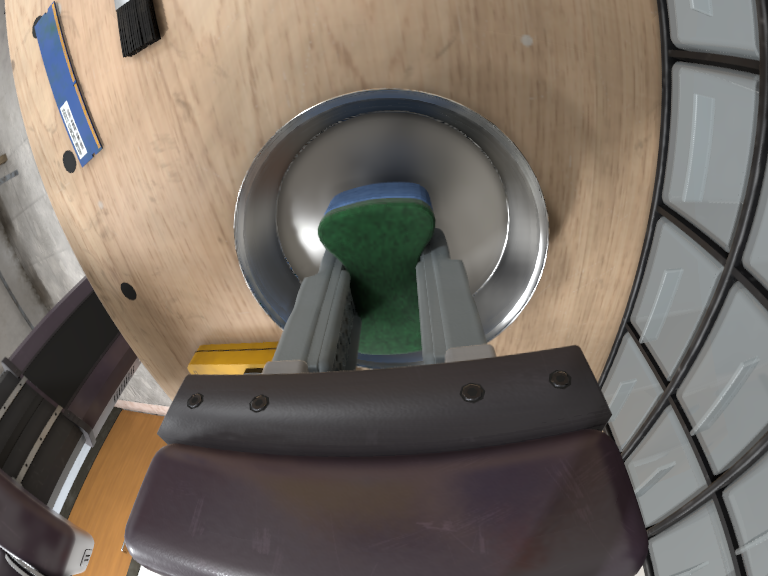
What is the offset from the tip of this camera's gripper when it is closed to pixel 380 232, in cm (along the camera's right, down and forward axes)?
(-0.3, -0.7, -3.5)

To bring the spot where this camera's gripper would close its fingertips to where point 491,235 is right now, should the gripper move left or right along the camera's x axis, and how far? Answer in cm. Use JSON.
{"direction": "right", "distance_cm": 5.6}

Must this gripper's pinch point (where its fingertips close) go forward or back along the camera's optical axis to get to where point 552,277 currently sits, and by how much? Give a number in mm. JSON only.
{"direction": "forward", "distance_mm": 48}

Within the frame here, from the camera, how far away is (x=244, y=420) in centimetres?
6.1

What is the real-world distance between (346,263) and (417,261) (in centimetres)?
2.7

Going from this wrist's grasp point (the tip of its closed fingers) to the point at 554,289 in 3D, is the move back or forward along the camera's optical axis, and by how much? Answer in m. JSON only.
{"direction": "forward", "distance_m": 0.053}

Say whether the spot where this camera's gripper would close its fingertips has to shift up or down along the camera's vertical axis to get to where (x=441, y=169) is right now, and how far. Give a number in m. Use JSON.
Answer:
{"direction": "up", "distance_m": 0.045}

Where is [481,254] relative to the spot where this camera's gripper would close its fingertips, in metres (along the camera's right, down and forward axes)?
(0.052, -0.006, 0.028)

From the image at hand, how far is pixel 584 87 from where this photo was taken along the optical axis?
0.434 feet

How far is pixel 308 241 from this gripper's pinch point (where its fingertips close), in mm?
55

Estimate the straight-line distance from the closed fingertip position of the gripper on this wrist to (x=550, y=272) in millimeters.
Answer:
115

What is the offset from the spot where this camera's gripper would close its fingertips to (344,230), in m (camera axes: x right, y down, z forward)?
(-0.016, -0.008, -0.035)

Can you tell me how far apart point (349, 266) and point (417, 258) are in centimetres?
2.6

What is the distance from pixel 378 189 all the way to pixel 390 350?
72 mm

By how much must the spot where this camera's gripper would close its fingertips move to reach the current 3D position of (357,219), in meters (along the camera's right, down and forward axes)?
(-0.011, -0.011, -0.037)

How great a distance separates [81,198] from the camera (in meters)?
0.179

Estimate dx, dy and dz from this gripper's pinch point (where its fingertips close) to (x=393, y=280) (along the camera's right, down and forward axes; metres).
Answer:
(0.001, 0.010, -0.024)

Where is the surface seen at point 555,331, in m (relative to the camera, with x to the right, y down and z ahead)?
(0.128, 0.032, 0.227)

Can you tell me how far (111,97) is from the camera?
0.139 meters

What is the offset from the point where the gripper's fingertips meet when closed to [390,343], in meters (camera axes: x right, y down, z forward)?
(0.001, 0.037, -0.004)
